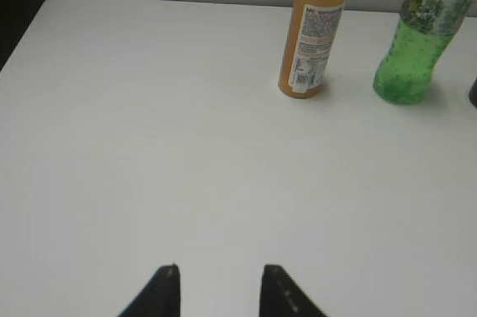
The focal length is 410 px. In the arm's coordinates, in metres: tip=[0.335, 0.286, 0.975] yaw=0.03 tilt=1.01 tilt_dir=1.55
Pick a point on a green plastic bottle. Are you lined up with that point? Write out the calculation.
Green plastic bottle: pixel (429, 22)
Going straight down, the gripper lands: below the image
Error right in the image ≈ 0.219 m
Error up in the image ≈ 0.332 m
Image right, in the arm's axes = (cos(yaw), sin(yaw)) = (cos(0.03), sin(0.03)) = (1.000, 0.030)
Image up, in the arm's axes = (-sin(yaw), cos(yaw)) = (-0.030, 1.000)
Move = error right × image right + error up × image up = 0.219 × (1.000, 0.030) + 0.332 × (-0.030, 1.000) = (0.209, 0.339) m
Goal = tip + move = (0.335, 0.286) + (0.209, 0.339) = (0.544, 0.625) m
Length of the move = √(0.209² + 0.339²) = 0.398 m
Lined up (within 0.02 m)? 0.398 ≥ 0.02, so no
